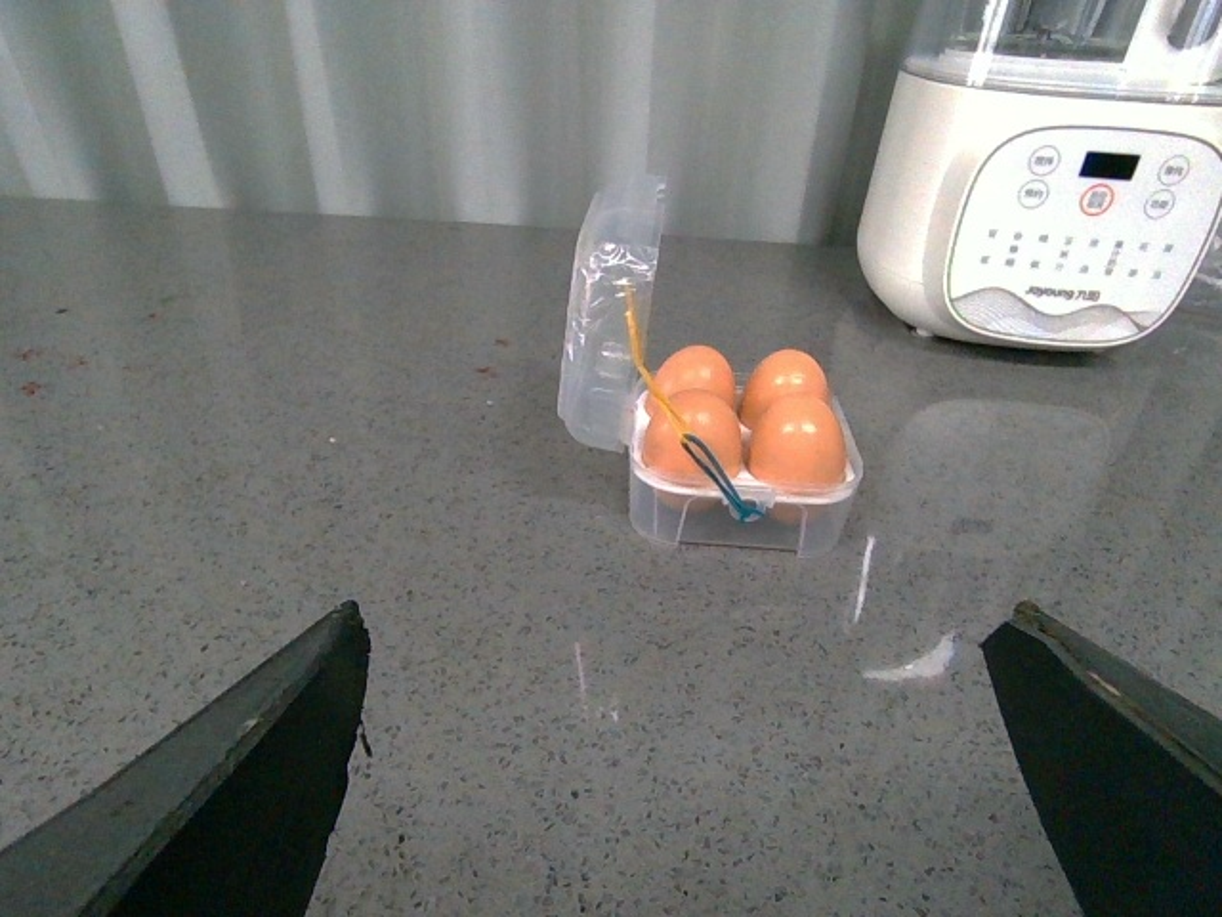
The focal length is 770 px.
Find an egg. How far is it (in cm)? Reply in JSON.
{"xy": [783, 373], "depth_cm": 34.5}
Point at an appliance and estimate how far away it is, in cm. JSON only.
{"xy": [1045, 195], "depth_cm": 45.0}
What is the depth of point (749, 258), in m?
0.705
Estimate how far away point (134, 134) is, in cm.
75.2
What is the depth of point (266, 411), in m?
0.417
